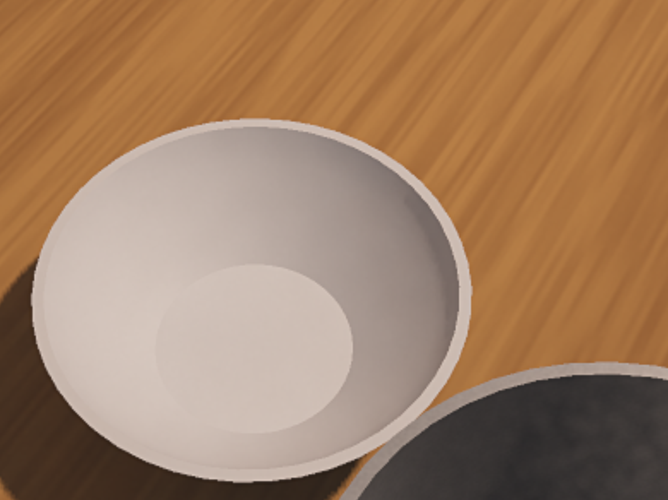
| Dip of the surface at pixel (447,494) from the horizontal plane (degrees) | 85 |
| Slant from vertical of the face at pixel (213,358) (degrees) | 90 |
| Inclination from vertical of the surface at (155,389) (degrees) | 46 |
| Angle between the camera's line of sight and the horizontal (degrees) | 53 |
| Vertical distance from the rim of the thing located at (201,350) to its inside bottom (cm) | 2.8 |
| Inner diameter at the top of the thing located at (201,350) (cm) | 9.7 |
